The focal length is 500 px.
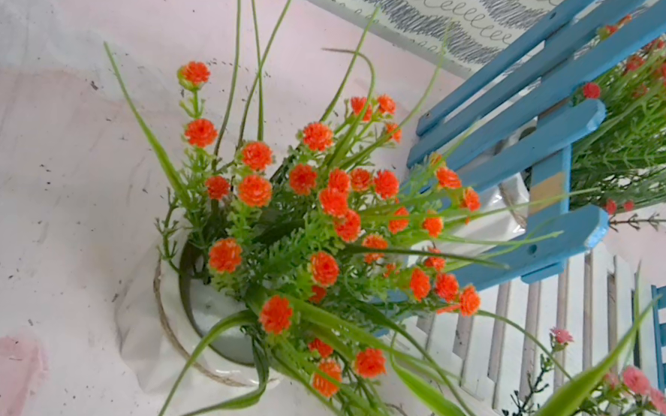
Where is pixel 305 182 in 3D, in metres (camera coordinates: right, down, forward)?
(-0.010, -0.008, 0.168)

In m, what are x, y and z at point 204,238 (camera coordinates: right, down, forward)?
(-0.051, 0.011, 0.195)

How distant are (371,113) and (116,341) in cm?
17.4

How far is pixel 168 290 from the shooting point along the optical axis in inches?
7.90

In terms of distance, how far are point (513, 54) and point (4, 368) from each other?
366 millimetres

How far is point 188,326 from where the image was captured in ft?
0.659

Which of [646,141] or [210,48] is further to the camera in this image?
[210,48]

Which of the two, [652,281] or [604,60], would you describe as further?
[652,281]

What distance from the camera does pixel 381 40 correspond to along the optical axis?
479mm

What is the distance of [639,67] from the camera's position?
0.936 ft

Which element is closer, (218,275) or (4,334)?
(218,275)

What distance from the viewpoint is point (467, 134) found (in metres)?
0.362

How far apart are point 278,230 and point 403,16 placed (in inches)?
14.73

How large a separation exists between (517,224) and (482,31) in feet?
0.873

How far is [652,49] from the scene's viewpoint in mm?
312

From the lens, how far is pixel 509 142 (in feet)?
1.096

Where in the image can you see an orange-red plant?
(308, 243)

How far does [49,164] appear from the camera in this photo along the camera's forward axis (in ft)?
0.884
